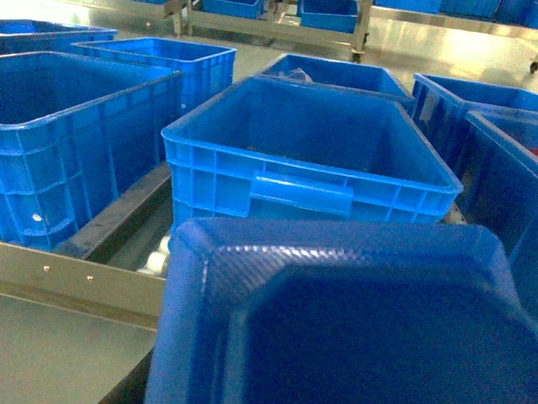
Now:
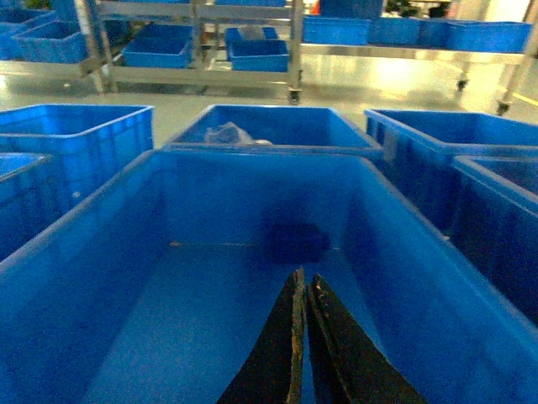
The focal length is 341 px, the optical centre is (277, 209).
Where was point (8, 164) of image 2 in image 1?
[156, 72]
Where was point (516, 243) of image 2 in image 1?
[489, 169]
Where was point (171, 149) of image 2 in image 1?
[259, 78]
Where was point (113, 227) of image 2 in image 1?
[226, 117]
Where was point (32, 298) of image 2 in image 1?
[200, 133]
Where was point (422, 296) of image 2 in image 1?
[408, 175]
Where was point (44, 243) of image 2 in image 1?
[206, 108]
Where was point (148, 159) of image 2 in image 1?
[245, 82]
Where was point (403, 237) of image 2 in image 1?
[407, 146]
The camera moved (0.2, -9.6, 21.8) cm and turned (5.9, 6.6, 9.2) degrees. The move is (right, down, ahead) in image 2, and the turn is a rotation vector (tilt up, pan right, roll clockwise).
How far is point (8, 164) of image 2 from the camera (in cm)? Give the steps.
Same point in image 1: (156, 72)
Lens distortion: small
Without the rotation = (156, 72) rotated by (-5.9, -6.6, -9.2) degrees = (96, 130)
Parallax in x = 96 - 8 = 88 px
Pixels from centre = 96 - 277 = -181 px
Depth = (focal length × move right - pixels from centre × move ahead) / parallax = (341 × 0.2 - (-181) × 21.8) / 88 = (68.2 - (-3945.8)) / 88 = 4014 / 88 = 45.6 cm
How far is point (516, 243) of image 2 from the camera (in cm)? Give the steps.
Same point in image 1: (489, 169)
Lens distortion: small
Without the rotation = (489, 169) rotated by (-5.9, -6.6, -9.2) degrees = (431, 178)
Parallax in x = 431 - 516 = -85 px
Pixels from centre = 431 - 277 = 154 px
Depth = (focal length × move right - pixels from centre × move ahead) / parallax = (341 × 0.2 - 154 × 21.8) / (-85) = (68.2 - 3357.2) / (-85) = -3289 / (-85) = 38.7 cm
